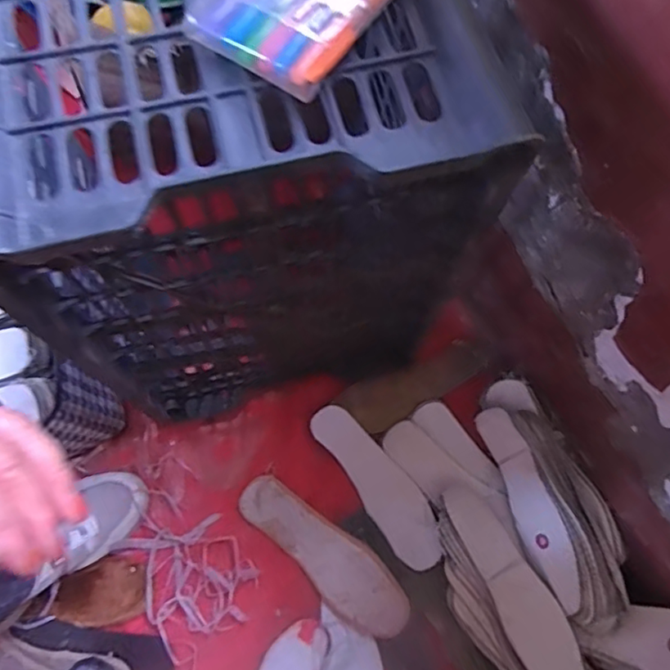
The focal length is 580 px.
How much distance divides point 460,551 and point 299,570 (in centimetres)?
18.6

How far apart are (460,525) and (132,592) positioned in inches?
14.90

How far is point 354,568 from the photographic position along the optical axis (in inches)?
25.79

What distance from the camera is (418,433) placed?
72.8 cm

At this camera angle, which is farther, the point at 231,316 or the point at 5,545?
the point at 231,316

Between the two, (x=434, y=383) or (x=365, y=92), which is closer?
(x=365, y=92)

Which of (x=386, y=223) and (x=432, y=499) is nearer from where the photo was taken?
(x=386, y=223)

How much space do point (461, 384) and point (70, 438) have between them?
1.525ft

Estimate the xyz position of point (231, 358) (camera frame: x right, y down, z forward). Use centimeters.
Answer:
(-11.0, 2.5, 60.7)

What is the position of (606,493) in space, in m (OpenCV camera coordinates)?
(0.297, 0.174, 0.642)

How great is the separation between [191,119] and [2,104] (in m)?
0.109

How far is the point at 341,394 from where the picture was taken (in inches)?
28.97

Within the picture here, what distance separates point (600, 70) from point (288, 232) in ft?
0.875

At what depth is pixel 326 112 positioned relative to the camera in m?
0.336

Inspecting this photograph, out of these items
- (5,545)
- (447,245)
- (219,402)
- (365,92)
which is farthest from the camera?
(219,402)

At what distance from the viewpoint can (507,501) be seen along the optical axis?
2.240 ft

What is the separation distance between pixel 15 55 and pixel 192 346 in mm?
278

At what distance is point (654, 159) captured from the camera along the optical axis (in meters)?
0.416

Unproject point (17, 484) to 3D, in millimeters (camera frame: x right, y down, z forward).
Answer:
(-121, 57, 217)

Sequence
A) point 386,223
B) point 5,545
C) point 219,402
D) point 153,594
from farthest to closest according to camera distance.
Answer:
point 219,402 > point 153,594 > point 386,223 > point 5,545

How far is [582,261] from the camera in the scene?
540 mm

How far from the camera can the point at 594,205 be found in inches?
19.42

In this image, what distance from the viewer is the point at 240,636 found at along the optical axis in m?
0.657
